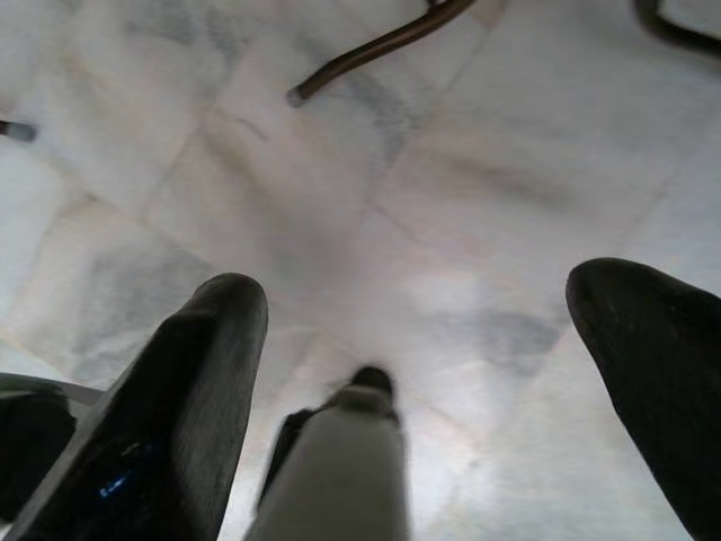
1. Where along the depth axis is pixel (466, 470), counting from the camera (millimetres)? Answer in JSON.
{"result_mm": 607}
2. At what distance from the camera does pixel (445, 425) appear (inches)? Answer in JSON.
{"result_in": 24.1}
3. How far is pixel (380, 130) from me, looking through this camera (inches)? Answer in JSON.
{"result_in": 25.6}
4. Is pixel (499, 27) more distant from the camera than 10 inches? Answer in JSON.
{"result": true}
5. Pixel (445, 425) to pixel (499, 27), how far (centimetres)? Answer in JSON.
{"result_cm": 56.7}
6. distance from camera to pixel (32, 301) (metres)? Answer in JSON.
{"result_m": 0.672}
